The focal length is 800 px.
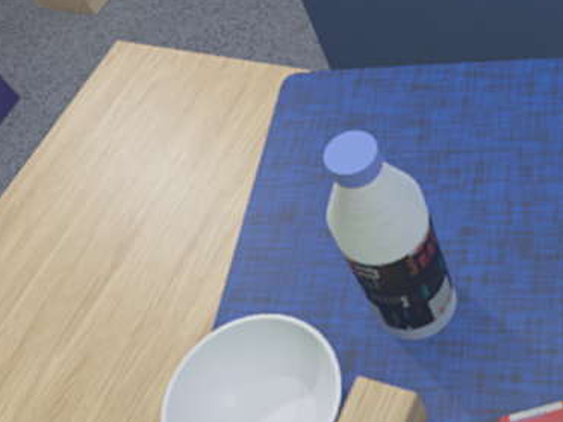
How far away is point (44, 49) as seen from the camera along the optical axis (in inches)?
81.00

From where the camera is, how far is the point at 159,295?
2.145ft

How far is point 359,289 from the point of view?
0.591 meters

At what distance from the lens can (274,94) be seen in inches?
29.25

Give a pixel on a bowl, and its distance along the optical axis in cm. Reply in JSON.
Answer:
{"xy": [251, 404], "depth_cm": 56.3}

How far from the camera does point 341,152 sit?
0.440 metres

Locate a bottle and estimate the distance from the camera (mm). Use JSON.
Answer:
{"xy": [388, 239], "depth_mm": 457}
